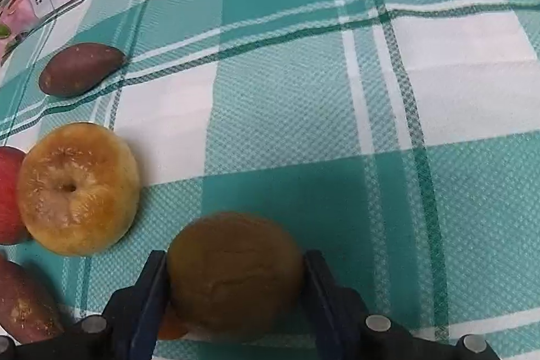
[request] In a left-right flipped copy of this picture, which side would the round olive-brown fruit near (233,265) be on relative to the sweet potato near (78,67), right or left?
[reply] left
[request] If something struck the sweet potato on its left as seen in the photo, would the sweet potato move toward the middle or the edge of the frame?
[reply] the middle
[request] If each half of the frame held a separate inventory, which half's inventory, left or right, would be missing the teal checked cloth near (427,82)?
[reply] left
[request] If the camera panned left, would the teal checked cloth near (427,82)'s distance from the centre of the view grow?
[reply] yes
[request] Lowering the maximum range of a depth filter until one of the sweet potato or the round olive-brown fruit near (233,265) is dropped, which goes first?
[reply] the sweet potato
